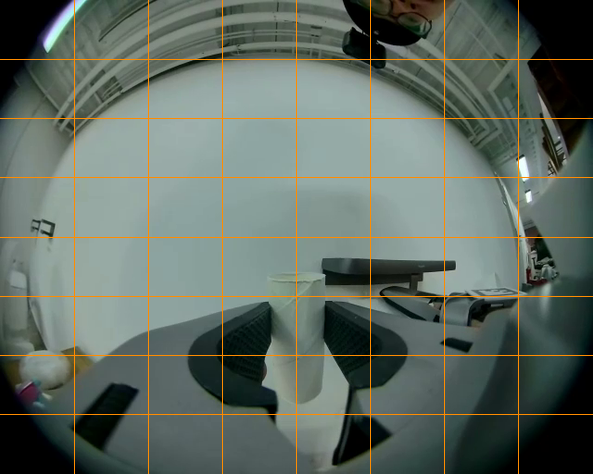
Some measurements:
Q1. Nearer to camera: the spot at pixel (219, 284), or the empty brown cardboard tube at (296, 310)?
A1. empty brown cardboard tube at (296, 310)

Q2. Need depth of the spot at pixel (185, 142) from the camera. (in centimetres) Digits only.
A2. 28.7

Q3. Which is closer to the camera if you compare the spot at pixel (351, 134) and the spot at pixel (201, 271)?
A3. spot at pixel (201, 271)

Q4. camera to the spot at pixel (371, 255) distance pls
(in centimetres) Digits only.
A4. 26.7

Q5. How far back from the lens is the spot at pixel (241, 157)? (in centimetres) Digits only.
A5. 28.9

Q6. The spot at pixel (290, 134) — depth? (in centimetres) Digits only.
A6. 32.6

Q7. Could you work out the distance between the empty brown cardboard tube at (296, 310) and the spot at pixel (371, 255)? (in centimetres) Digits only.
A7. 24.7

